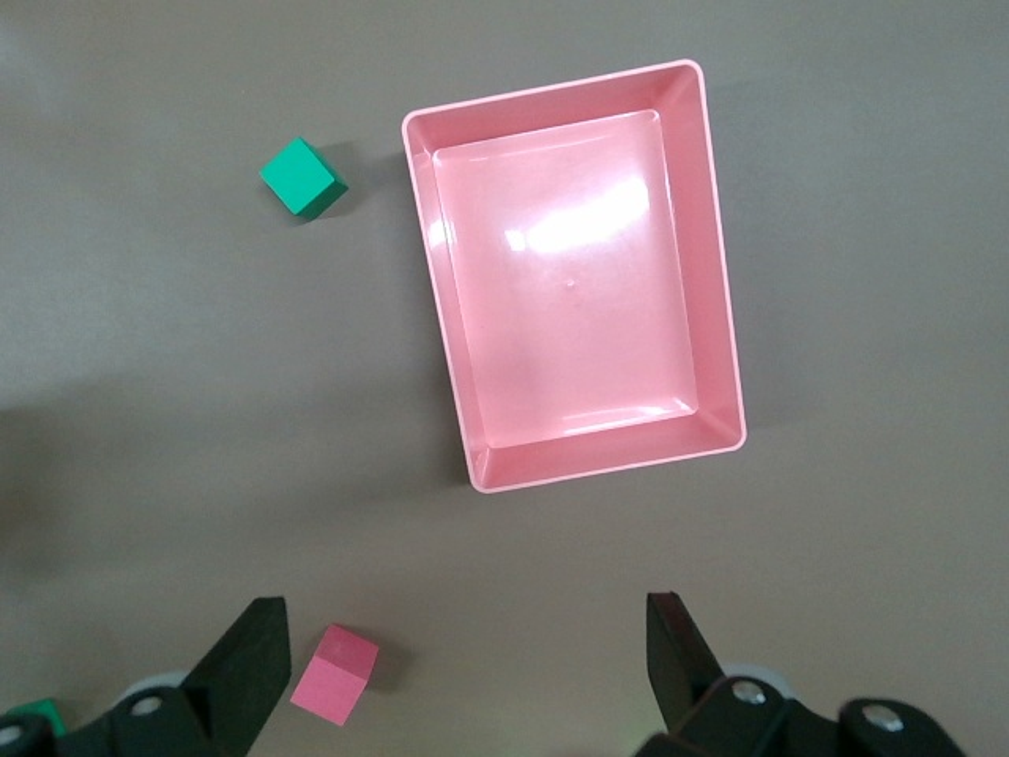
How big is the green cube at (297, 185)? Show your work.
Physical size ≈ 5.2 cm
Edges: (281, 201), (324, 161)
Apparent size = √((324 - 281)² + (201 - 161)²) = 59 px
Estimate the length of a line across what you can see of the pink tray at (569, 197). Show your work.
Physical size ≈ 32.4 cm
Edges: (549, 87), (621, 467)
Apparent size = √((621 - 549)² + (467 - 87)²) = 387 px
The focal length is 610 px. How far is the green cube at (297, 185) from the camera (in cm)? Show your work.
Depth = focal length × physical size / apparent size = 610 × 5.2 / 59 = 53.8 cm
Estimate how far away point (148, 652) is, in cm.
67.0
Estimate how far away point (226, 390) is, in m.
0.619
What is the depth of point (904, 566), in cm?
65.0
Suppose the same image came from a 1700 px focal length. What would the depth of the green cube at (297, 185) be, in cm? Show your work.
Depth = focal length × physical size / apparent size = 1700 × 5.2 / 59 = 149.8 cm
